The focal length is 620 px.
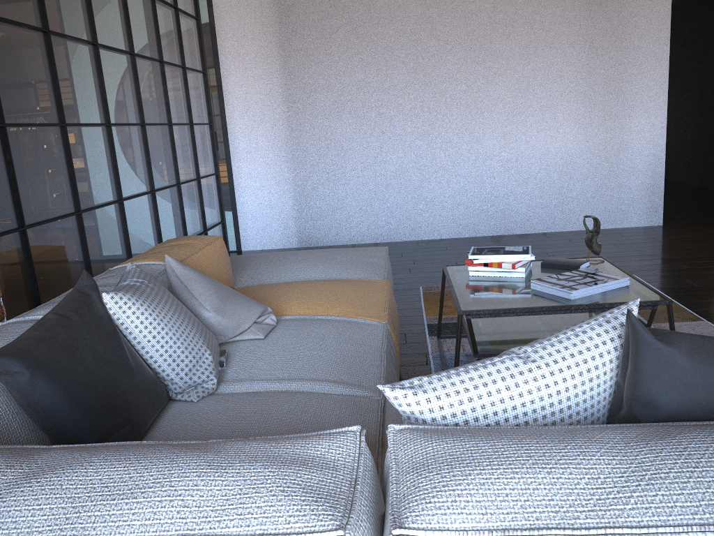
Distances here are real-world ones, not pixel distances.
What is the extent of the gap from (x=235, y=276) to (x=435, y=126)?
305 centimetres

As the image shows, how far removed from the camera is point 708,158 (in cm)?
779

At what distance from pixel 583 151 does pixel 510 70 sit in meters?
0.99

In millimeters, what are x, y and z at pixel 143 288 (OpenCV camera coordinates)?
(-601, 47, 1746)

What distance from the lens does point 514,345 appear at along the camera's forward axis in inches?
97.0

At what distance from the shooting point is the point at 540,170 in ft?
18.5

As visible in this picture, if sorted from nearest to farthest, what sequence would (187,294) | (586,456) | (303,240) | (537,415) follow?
1. (586,456)
2. (537,415)
3. (187,294)
4. (303,240)

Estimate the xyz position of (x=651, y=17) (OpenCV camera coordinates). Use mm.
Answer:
(2521, -2180, 5292)

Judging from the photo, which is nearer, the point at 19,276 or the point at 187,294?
the point at 187,294

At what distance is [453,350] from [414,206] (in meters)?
2.99

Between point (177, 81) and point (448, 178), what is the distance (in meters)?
2.64

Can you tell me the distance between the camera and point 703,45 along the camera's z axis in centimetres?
777

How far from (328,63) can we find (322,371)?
431 centimetres

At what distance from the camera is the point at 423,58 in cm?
548

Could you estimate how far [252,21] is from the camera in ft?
18.0

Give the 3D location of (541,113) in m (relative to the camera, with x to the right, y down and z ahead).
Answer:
(1.65, -1.42, 5.53)

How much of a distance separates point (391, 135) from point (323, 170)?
70 centimetres

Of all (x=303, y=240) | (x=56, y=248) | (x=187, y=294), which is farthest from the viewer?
(x=303, y=240)

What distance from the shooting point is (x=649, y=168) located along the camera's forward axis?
18.3 feet

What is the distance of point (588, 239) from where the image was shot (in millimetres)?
2810

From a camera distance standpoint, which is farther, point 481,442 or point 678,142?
point 678,142

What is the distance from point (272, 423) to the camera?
1.49m

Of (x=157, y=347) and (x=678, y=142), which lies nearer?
(x=157, y=347)
